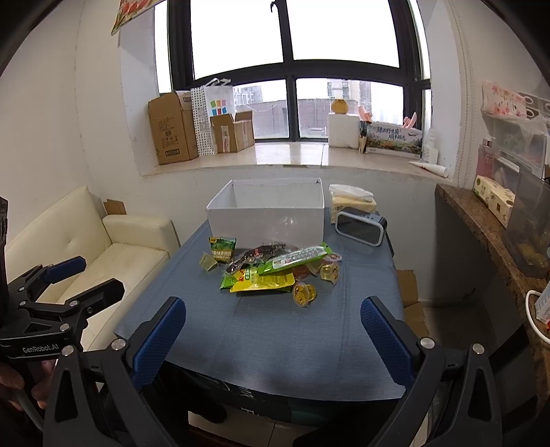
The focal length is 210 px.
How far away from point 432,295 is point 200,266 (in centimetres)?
116.1

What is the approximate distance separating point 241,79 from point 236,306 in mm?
1276

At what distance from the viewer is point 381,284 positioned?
0.402m

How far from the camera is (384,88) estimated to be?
34.25 inches

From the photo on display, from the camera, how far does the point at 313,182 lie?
61.9 cm

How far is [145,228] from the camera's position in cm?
99.4

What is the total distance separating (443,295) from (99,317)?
171.8cm

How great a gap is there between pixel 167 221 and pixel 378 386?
1.089 metres

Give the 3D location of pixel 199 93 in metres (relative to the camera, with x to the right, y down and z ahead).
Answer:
(-0.363, -0.736, 0.856)

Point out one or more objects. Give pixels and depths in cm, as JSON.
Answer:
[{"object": "clock", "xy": [361, 226], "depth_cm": 50.7}, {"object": "tissue pack", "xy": [351, 199], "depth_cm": 56.5}]

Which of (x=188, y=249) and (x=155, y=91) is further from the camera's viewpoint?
(x=155, y=91)

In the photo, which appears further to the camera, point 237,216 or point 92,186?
point 92,186

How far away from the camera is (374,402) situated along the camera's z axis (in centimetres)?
21.8

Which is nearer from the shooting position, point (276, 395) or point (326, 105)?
point (276, 395)

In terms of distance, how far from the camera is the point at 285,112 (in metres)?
1.120

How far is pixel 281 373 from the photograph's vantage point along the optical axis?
0.278m

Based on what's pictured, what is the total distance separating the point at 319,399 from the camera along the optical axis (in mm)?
235

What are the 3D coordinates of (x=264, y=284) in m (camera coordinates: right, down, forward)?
(-0.013, 0.089, 0.397)
